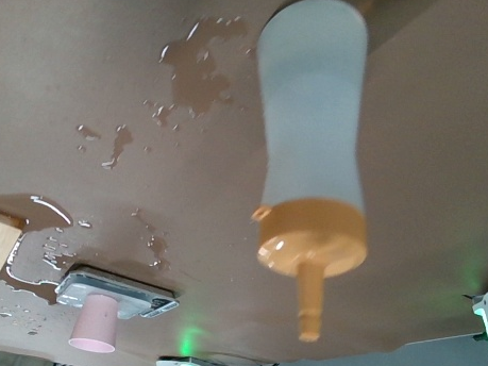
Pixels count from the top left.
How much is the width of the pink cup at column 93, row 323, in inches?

2.5

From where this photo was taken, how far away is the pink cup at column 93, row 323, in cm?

66.4

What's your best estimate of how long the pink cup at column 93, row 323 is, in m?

0.101

